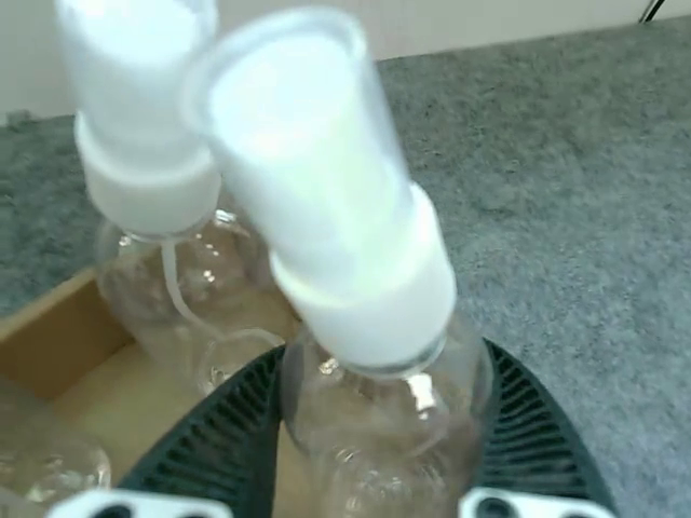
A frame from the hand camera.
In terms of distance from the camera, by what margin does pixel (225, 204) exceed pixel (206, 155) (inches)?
0.9 inches.

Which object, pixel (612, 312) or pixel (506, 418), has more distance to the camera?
Pixel (612, 312).

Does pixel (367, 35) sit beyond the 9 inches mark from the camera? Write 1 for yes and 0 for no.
1

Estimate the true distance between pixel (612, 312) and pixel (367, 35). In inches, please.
7.7 inches.

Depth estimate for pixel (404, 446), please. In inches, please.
3.8 inches.

